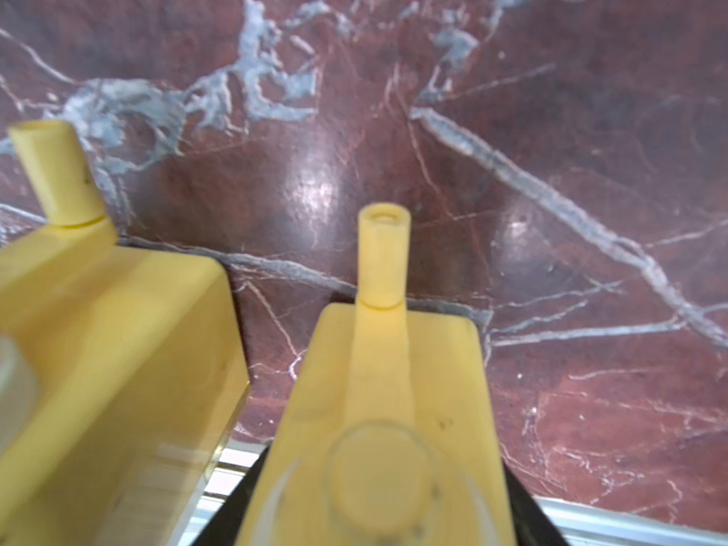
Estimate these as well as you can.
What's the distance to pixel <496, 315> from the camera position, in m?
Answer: Approximately 0.103 m.
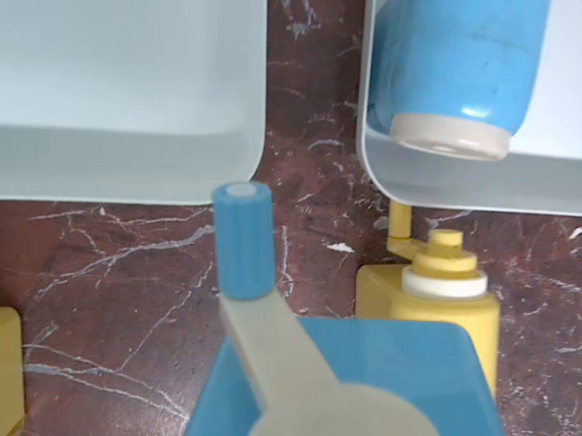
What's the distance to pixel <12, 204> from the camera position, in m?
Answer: Approximately 0.241 m.
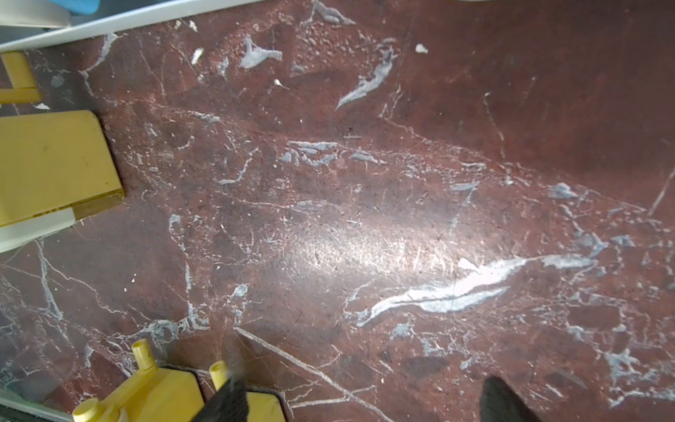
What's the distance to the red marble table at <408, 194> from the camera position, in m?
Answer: Approximately 0.169 m.
